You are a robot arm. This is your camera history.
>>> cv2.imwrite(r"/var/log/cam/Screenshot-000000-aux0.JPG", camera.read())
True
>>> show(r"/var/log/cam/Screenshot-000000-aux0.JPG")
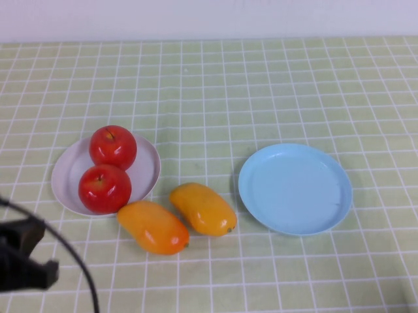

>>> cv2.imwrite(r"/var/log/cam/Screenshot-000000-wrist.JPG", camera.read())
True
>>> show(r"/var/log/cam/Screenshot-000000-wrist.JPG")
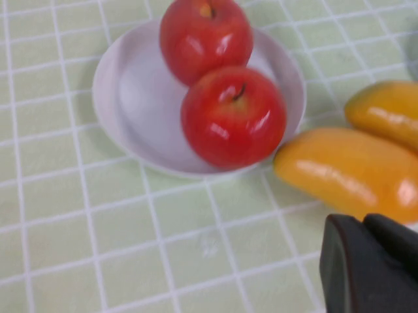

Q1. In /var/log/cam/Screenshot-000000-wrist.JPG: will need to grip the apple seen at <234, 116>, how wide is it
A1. roughly 7.6 centimeters

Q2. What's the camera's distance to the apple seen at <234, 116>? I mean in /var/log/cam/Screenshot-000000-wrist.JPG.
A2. roughly 27.3 centimeters

